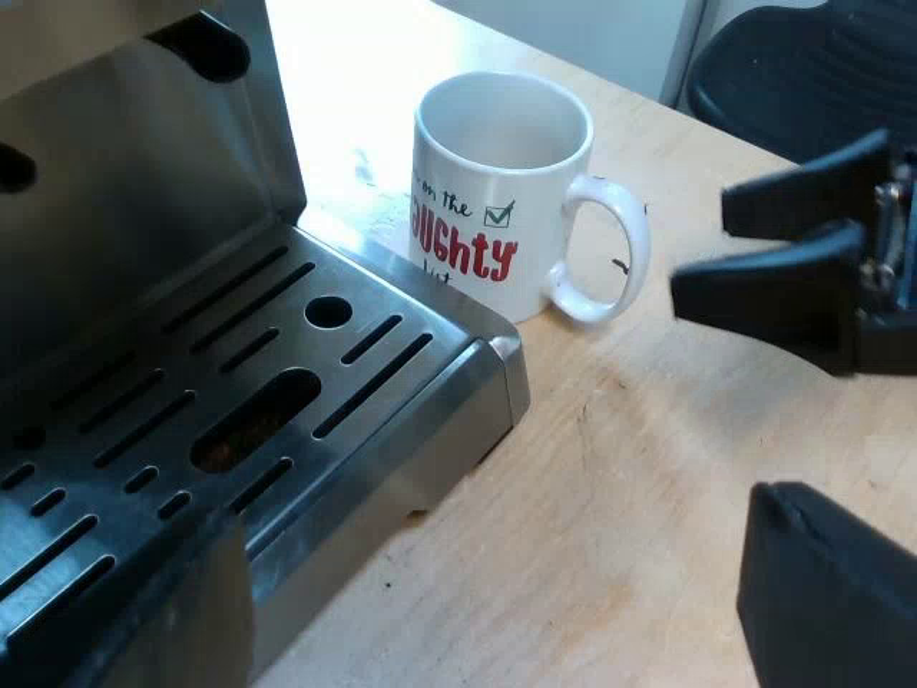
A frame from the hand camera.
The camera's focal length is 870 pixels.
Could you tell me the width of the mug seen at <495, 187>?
10.3 cm
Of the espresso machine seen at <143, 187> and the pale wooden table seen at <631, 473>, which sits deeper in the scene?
the pale wooden table
